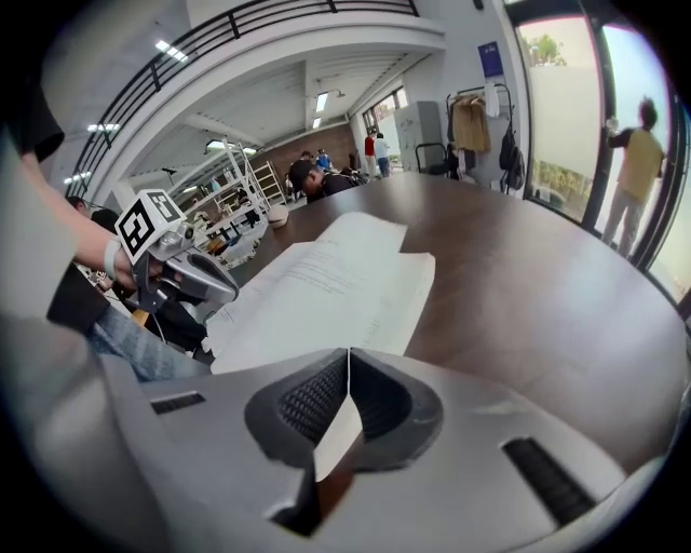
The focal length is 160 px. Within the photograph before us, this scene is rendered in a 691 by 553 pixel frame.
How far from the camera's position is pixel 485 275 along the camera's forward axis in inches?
7.69

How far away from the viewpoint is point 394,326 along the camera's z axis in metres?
0.165

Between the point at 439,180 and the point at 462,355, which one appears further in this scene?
the point at 439,180

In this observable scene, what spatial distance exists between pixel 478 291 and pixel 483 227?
0.609 feet

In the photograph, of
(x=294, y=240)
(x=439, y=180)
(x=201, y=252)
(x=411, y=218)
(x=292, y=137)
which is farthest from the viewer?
(x=292, y=137)

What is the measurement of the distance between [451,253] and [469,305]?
109 mm

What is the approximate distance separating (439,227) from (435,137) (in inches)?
129.09

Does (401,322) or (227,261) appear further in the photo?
(227,261)

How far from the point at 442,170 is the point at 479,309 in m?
2.633

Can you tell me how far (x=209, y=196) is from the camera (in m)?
1.786

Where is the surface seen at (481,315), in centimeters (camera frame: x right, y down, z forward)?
(15.9, 5.4, 15.8)

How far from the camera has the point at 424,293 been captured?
184mm

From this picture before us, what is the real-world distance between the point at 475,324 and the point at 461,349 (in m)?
0.037

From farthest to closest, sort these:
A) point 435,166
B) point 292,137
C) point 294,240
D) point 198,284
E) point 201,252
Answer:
point 292,137
point 435,166
point 294,240
point 201,252
point 198,284

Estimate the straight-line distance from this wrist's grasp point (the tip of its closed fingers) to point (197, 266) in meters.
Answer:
0.226

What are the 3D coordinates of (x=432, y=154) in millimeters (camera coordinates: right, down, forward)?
(1550, -2119, 2412)

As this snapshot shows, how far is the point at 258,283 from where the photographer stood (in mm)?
316

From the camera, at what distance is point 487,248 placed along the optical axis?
9.12 inches

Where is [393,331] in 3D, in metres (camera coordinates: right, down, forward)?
(0.048, 0.064, 0.163)

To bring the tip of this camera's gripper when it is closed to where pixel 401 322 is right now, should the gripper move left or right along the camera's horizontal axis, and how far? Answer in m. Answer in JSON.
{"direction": "right", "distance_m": 0.065}

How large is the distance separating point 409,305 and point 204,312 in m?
2.611

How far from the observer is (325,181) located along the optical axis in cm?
108.4

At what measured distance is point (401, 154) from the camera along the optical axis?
10.112ft

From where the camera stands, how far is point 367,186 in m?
0.738

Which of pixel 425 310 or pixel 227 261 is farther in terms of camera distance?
pixel 227 261

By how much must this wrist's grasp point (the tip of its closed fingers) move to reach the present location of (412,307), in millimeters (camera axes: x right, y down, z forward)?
(81, -12, 67)

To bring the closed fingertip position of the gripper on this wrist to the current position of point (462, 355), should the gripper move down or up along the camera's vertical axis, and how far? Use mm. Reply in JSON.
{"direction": "down", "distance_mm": 35}
